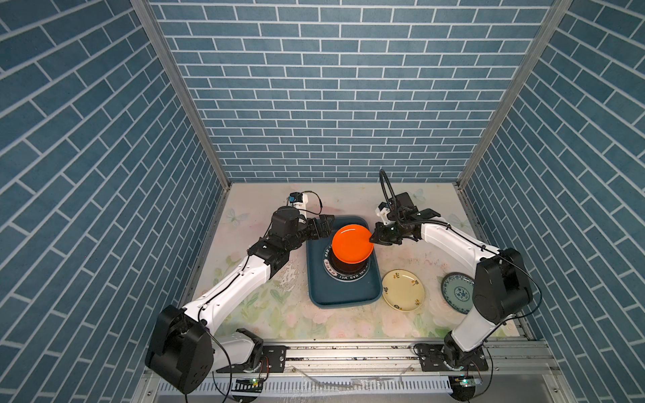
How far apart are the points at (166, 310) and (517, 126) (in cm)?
117.9
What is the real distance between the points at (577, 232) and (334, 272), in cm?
72.4
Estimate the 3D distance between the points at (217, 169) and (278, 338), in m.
0.826
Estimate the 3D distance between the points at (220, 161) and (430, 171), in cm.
102.9
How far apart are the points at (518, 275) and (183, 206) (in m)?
1.044
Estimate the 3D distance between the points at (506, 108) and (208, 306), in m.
1.170
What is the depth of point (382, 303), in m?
0.864
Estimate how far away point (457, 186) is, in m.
1.276
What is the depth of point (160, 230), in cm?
81.2
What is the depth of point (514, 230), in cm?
91.8
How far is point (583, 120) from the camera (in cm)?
66.1
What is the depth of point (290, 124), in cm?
102.8
